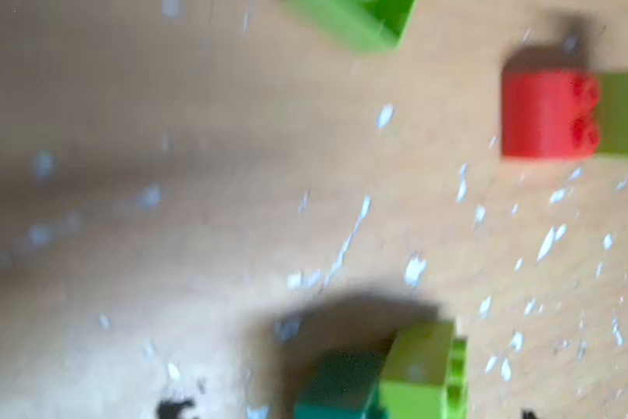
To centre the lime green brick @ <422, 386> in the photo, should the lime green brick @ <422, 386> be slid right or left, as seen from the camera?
left

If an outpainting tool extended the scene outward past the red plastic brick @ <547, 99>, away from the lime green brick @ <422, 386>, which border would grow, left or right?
right

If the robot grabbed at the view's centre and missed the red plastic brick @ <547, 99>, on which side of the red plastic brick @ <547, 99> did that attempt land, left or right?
left

